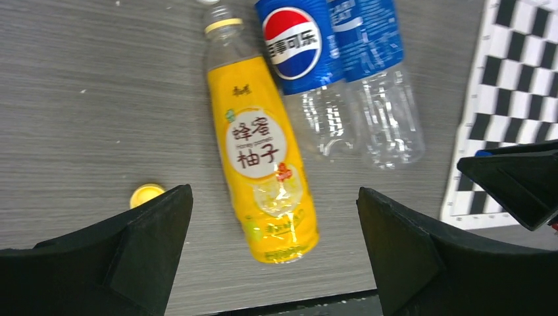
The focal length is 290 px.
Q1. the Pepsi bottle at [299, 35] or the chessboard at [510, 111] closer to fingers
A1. the Pepsi bottle

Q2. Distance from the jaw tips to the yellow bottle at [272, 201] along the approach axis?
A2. 41 millimetres

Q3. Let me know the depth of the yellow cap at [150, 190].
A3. 246 millimetres

